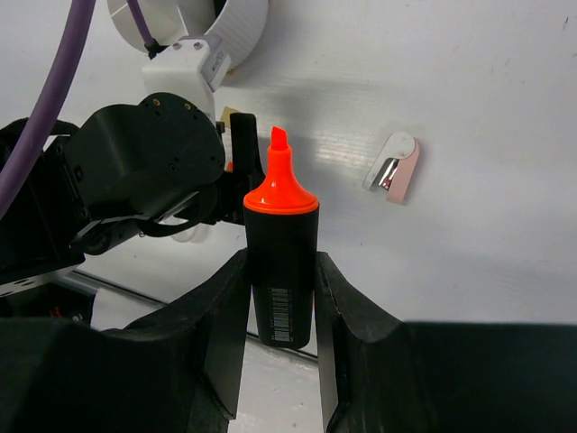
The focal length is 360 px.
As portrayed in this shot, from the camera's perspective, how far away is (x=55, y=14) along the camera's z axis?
49.4 cm

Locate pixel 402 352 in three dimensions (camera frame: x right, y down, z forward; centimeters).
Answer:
(1.0, 1.3, 3.3)

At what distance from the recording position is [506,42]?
32.0 cm

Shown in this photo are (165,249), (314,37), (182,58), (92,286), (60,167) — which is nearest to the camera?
(60,167)

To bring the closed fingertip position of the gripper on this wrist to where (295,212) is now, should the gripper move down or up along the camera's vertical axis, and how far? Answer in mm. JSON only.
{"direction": "up", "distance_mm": 20}

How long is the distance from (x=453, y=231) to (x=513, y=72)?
155 mm

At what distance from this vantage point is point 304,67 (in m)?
0.38

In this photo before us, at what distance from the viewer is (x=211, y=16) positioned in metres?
0.35

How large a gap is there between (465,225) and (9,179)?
0.34 meters

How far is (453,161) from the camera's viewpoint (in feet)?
1.12

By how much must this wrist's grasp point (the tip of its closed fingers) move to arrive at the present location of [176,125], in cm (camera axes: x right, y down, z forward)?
(-5.7, -6.5, 3.7)

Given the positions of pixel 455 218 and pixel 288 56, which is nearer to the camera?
pixel 455 218

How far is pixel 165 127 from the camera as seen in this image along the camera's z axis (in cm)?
18.0

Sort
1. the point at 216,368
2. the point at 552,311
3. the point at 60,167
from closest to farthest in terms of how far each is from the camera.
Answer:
the point at 216,368 < the point at 60,167 < the point at 552,311

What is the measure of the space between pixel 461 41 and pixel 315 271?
31.6 cm

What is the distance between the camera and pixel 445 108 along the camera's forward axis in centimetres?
34.0

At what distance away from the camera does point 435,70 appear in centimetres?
34.1

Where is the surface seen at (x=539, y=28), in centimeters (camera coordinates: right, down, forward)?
(21.6, -16.5, 31.1)

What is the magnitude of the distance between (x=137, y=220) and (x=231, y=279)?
0.15 m

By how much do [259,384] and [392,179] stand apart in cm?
28.5

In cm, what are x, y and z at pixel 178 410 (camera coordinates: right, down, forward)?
(-2.1, 3.4, 6.1)

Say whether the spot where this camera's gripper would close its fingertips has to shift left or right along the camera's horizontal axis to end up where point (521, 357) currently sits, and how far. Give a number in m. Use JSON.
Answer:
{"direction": "right", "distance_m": 0.027}

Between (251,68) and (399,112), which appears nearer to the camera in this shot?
(399,112)

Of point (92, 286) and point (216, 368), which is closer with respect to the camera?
point (216, 368)

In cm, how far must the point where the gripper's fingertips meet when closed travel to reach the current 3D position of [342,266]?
24.4

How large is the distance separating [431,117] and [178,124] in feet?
0.84

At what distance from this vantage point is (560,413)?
1.16 inches
